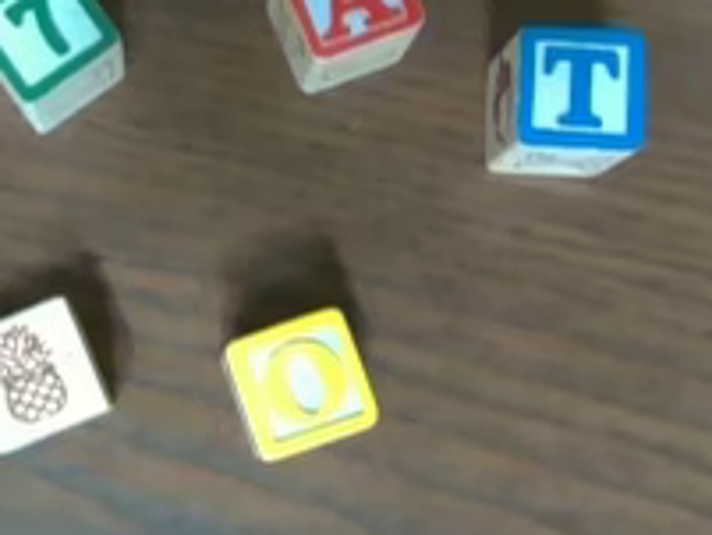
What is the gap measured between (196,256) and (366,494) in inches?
3.01

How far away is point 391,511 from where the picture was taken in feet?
1.011

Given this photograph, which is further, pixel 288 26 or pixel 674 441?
pixel 674 441

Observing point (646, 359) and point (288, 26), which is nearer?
point (288, 26)

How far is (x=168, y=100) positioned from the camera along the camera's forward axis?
31.4cm

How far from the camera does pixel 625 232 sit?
1.076 feet

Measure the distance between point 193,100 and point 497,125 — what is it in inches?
3.14

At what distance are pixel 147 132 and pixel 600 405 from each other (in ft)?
0.456

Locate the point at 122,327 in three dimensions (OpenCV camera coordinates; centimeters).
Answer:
(-6.2, 1.6, 30.4)

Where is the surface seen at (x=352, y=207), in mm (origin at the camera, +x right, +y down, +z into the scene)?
(-2, -16, 318)

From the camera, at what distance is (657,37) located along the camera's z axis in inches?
13.27

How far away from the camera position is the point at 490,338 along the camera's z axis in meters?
0.319

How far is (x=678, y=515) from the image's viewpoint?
32.0cm

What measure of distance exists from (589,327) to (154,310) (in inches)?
4.50

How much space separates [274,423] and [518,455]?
7.2 cm

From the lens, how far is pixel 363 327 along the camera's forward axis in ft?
1.029

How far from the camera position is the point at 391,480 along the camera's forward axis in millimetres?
309

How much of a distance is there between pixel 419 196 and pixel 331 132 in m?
0.029

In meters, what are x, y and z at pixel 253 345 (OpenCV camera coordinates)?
(-0.025, 0.019, 0.279)

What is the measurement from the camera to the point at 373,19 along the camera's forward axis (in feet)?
0.965
